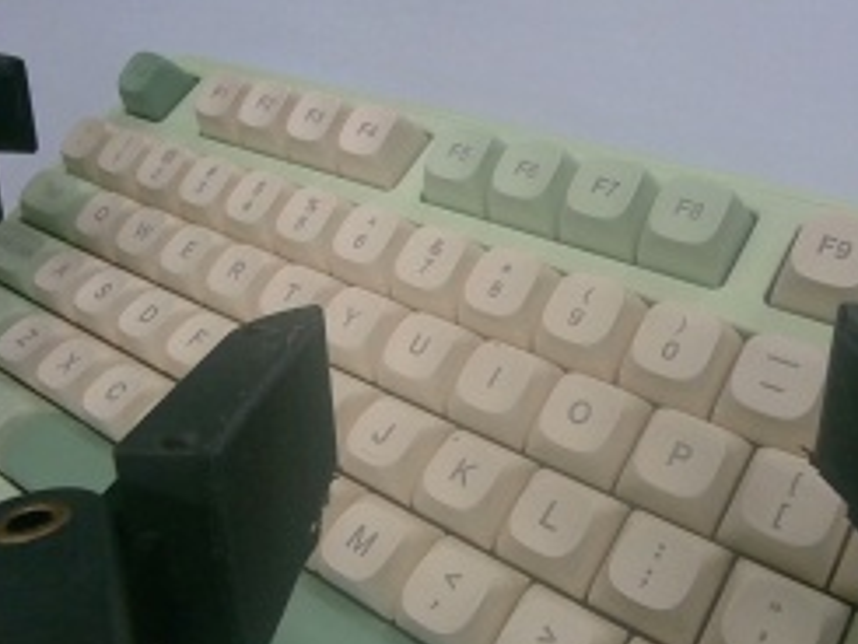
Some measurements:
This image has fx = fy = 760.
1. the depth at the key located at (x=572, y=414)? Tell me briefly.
That's 137 mm.
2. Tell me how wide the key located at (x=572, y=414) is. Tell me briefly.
About 17 mm.
